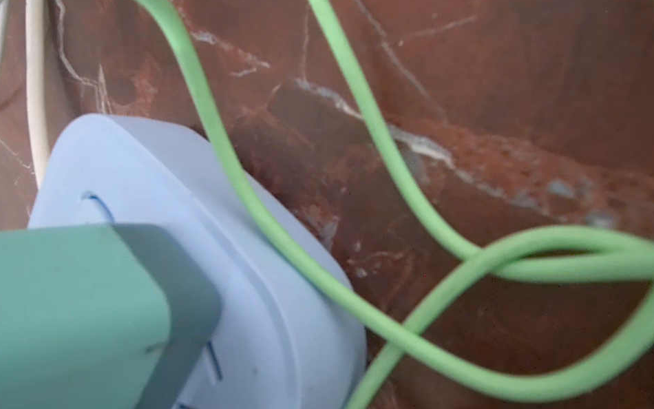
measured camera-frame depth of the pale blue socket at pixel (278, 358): 8.2 centimeters
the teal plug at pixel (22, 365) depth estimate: 6.0 centimeters
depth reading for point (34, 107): 16.1 centimeters
